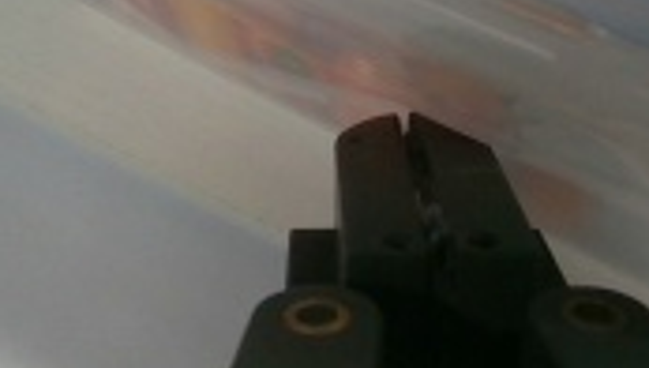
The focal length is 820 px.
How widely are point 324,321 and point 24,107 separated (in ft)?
0.361

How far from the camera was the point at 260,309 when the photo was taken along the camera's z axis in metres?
0.073

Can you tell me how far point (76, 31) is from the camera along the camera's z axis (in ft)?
0.541

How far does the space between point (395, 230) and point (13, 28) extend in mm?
114

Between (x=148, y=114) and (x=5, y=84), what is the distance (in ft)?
0.097

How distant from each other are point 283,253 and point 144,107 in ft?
0.135

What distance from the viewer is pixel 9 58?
16.2 centimetres

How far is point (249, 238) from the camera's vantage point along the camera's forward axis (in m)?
0.147

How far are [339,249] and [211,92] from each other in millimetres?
83

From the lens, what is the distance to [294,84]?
141 mm

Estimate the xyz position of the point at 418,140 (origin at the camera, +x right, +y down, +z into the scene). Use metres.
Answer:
(0.012, -0.006, 0.106)

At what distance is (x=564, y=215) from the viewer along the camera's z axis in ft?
0.392

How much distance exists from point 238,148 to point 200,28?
0.023 meters

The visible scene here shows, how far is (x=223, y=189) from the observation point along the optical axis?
15.1 cm

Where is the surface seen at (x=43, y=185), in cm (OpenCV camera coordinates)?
(-5.4, 0.0, 15.8)

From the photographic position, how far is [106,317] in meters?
0.145

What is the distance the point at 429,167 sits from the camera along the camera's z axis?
0.095 metres

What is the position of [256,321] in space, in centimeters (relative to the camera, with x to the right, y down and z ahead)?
(-0.6, 1.2, 7.2)

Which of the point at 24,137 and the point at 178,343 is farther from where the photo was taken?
the point at 24,137
